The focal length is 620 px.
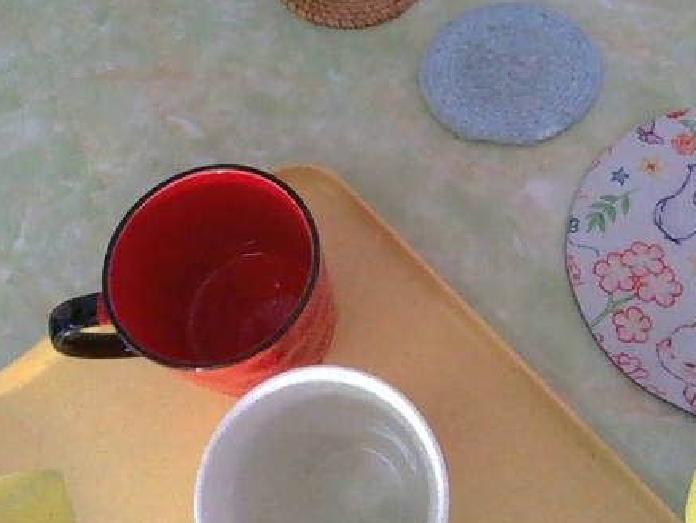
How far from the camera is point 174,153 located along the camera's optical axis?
0.381 metres

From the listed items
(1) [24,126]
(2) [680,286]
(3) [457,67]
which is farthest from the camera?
(1) [24,126]

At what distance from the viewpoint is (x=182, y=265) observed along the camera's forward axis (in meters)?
0.301

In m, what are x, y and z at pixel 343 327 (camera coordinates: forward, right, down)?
(0.322, -0.002, 0.034)

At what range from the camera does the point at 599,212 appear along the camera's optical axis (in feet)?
1.086

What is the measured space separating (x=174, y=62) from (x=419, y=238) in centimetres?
20.6

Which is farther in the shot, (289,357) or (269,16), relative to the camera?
(269,16)

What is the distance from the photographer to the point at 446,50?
1.251 feet

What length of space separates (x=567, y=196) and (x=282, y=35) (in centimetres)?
21.1

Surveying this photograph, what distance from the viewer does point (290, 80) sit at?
1.289 ft

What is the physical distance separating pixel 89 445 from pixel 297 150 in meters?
0.195

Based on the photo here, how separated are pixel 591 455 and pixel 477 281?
100 millimetres

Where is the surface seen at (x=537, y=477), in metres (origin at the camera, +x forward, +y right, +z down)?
(0.283, 0.087, 0.099)

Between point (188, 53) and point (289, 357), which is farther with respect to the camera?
point (188, 53)

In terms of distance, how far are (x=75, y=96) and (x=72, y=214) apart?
89 millimetres

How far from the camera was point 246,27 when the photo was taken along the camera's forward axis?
1.358 feet

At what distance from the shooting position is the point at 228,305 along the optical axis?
326 mm

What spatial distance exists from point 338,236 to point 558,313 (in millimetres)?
123

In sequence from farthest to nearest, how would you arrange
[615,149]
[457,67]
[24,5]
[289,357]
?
1. [24,5]
2. [457,67]
3. [615,149]
4. [289,357]

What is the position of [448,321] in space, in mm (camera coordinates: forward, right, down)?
(316, 51, 30)

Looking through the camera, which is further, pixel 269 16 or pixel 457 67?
pixel 269 16

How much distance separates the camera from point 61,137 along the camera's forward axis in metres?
0.396

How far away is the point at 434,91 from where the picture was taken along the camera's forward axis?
1.216 feet
